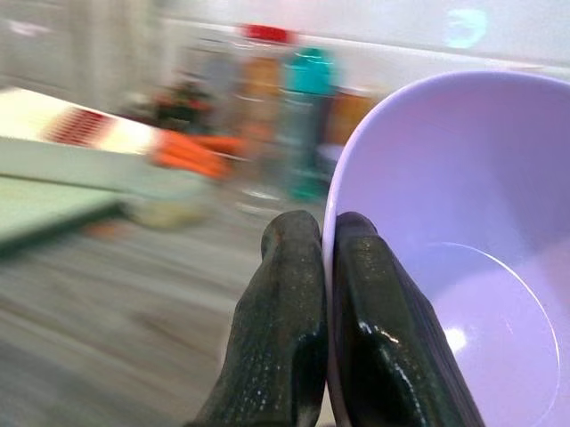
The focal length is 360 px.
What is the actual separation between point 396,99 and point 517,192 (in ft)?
0.243

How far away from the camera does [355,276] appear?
6.6 centimetres

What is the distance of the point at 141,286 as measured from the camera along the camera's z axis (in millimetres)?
299

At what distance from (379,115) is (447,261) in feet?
0.224

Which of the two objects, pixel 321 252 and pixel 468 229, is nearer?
pixel 321 252

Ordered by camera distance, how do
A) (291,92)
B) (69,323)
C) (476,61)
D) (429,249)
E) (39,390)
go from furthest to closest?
(476,61), (291,92), (69,323), (39,390), (429,249)

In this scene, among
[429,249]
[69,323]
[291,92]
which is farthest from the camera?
[291,92]

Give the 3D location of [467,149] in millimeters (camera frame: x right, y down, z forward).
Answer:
(67, -22, 134)

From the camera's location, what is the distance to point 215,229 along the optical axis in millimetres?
414

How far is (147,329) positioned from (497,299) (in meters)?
0.219

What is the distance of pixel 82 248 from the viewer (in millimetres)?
341

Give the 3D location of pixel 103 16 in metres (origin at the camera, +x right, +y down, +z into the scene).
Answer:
(-0.437, -0.461, 0.869)

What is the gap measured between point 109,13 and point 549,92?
3.265 ft

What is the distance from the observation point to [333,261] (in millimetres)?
77

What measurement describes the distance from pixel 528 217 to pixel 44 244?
371mm

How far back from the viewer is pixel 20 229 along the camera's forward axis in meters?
0.316

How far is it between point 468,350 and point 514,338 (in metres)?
0.020

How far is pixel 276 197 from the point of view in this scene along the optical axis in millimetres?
461

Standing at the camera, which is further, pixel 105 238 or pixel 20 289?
pixel 105 238

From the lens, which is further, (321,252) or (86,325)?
(86,325)

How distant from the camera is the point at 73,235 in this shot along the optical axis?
357 mm

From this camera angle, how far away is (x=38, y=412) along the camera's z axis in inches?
7.49

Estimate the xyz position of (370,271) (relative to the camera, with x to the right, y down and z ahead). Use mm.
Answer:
(16, 12, 66)
